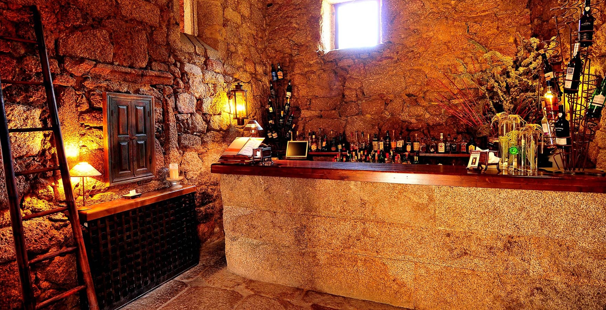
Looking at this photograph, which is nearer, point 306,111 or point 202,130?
point 202,130

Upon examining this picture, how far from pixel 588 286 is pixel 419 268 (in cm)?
96

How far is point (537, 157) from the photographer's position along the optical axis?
213 centimetres

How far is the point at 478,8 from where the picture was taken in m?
3.99

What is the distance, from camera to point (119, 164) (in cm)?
275

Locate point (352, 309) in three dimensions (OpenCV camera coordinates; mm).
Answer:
(368, 1156, 2392)

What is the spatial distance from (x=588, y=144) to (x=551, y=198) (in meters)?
0.55

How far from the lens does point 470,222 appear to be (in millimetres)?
2158

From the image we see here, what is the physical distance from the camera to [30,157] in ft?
7.21

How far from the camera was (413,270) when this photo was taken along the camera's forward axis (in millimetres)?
2340

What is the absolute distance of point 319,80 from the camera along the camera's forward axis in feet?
15.9

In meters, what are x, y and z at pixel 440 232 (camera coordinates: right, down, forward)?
(0.96, 0.54, 2.25)

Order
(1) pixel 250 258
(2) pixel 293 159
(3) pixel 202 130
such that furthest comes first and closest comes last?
(2) pixel 293 159 > (3) pixel 202 130 > (1) pixel 250 258

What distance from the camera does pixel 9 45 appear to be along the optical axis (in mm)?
2089

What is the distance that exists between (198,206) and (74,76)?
183 centimetres

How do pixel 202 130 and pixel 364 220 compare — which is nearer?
pixel 364 220

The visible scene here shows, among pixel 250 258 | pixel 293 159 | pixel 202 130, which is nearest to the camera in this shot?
pixel 250 258

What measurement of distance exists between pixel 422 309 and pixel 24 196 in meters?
2.91

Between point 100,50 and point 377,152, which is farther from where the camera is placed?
point 377,152

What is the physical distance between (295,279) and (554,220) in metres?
1.89

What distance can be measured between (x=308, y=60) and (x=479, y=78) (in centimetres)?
233

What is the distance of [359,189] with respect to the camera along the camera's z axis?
245 cm

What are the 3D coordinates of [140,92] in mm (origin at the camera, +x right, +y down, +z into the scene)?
(-1523, -582, 2980)
